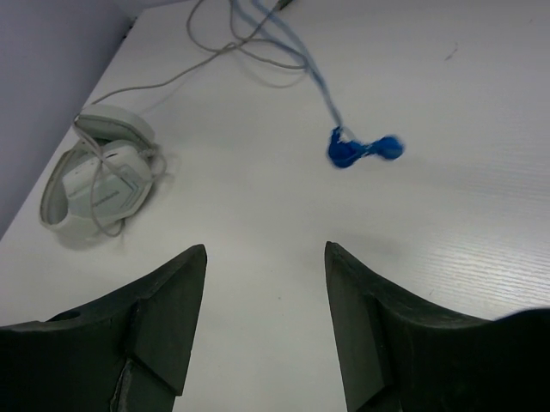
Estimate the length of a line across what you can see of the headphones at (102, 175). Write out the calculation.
True size ≈ 17.8 cm
Endpoints: (76, 236), (130, 112)
Apparent size = √((130 - 76)² + (236 - 112)²) = 135 px
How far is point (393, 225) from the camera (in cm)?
32.0
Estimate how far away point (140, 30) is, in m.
0.704
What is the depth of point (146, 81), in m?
0.607
